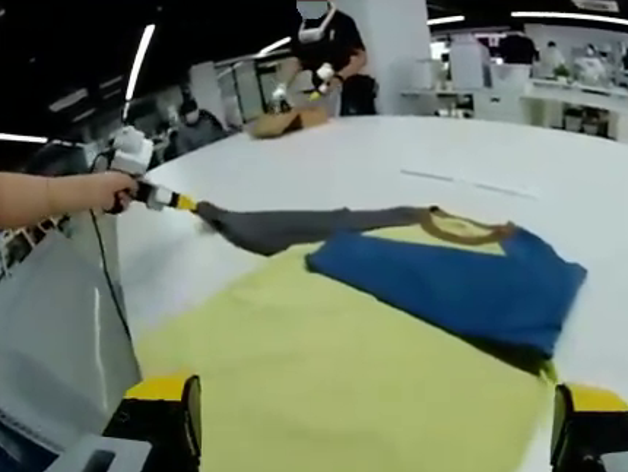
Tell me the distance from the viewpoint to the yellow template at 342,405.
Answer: The distance between the lens and the yellow template at 342,405 is 21.1 centimetres.
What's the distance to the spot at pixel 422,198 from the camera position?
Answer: Looking through the camera, the spot at pixel 422,198 is about 47.7 centimetres away.
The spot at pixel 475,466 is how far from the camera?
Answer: The spot at pixel 475,466 lies at roughly 13.6 centimetres from the camera.
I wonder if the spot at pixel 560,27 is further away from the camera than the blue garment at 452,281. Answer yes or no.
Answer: yes
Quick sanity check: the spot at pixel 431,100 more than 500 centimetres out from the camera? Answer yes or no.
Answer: no
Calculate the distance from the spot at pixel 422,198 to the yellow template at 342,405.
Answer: The 3D distance between the spot at pixel 422,198 and the yellow template at 342,405 comes to 36.4 centimetres.
